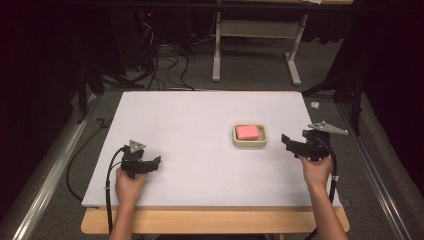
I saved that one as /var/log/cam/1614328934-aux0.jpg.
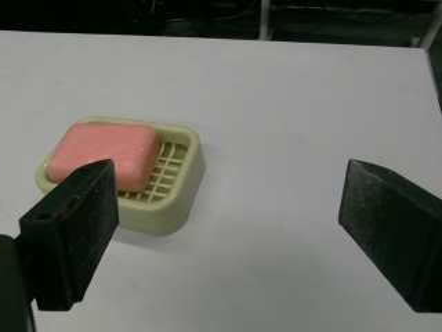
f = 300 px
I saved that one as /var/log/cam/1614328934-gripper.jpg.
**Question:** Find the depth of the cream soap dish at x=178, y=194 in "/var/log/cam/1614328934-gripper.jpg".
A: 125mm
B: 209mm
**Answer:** B

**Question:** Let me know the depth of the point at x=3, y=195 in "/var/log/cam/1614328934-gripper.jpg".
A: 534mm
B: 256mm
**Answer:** B

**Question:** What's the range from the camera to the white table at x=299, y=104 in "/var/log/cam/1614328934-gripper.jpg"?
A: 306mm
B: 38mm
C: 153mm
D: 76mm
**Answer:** A

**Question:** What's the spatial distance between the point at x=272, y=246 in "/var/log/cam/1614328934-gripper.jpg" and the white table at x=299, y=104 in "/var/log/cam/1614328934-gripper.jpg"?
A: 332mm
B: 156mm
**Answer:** B

